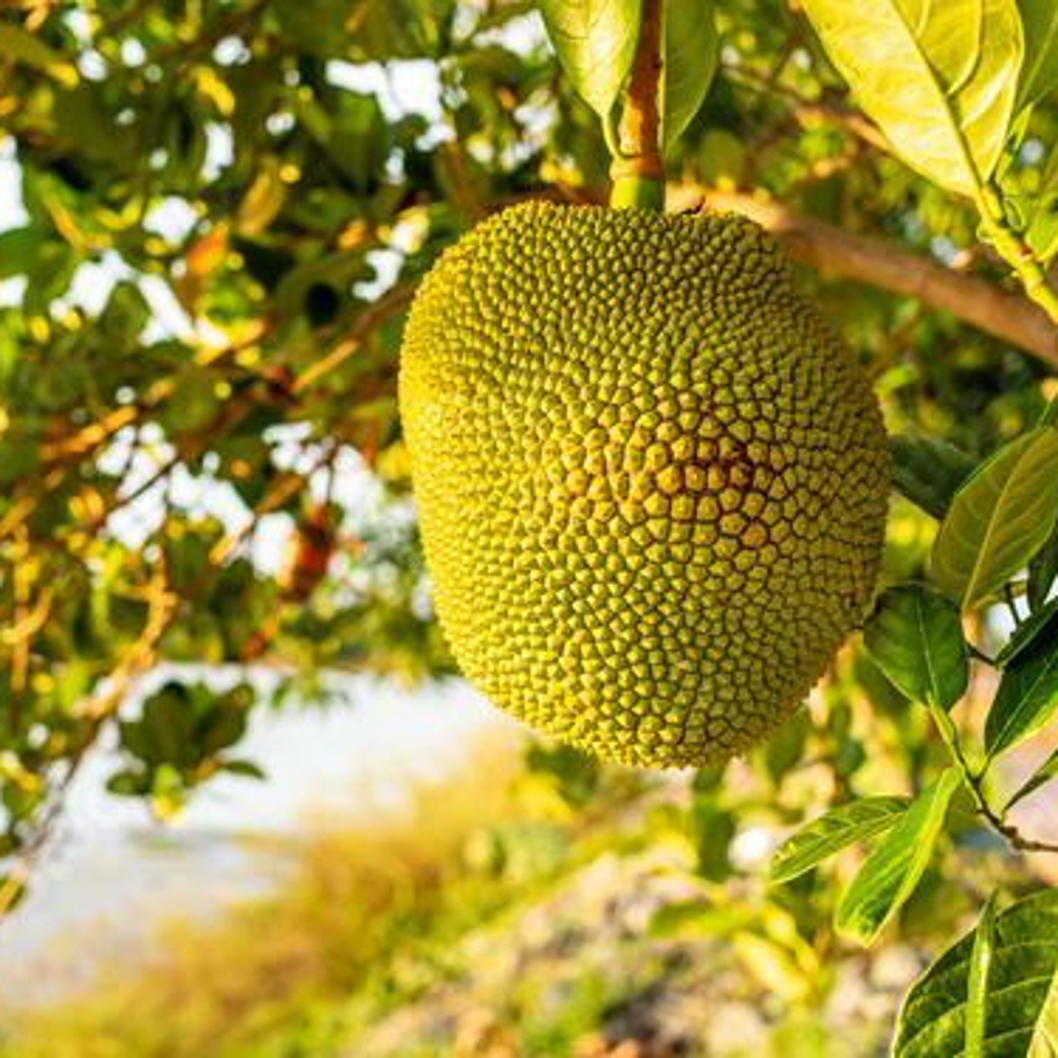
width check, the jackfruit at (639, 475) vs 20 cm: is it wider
yes

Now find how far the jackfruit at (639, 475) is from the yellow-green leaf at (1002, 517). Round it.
approx. 19 cm

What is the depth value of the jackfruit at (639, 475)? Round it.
approx. 83 cm

